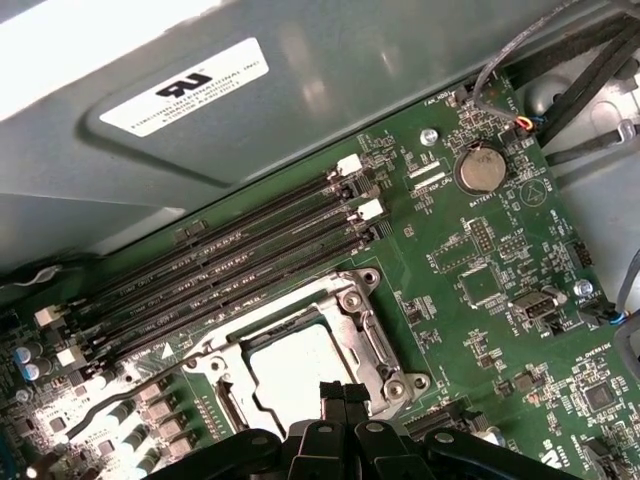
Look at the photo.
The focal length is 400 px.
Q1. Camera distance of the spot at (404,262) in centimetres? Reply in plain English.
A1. Depth: 18.4 centimeters.

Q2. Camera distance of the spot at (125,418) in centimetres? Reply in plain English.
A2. Depth: 19.0 centimeters.

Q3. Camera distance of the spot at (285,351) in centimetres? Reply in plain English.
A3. Depth: 17.9 centimeters.

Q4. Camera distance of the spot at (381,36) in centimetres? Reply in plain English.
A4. Depth: 9.2 centimeters.

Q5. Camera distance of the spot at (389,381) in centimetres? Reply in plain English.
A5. Depth: 18.2 centimeters.

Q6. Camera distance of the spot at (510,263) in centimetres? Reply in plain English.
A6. Depth: 18.3 centimeters.

